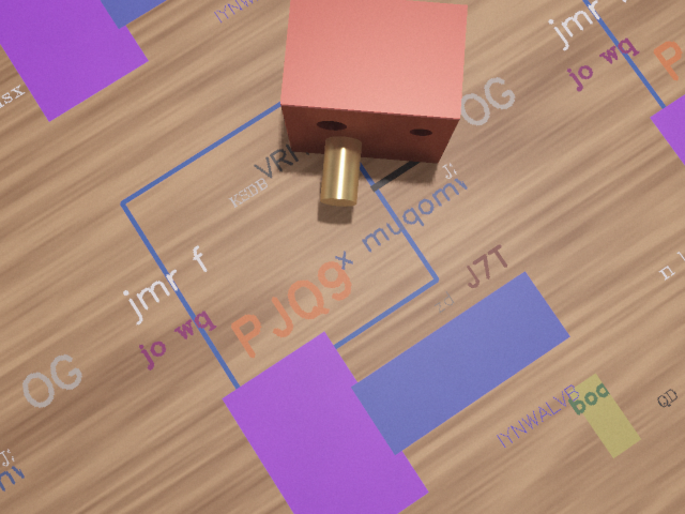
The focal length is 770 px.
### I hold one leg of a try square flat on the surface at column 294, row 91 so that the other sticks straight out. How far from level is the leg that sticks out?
90 deg

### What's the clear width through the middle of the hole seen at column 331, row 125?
1.3 cm

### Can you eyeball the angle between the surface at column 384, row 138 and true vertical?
0 deg

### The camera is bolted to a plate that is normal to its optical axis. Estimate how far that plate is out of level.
8 deg

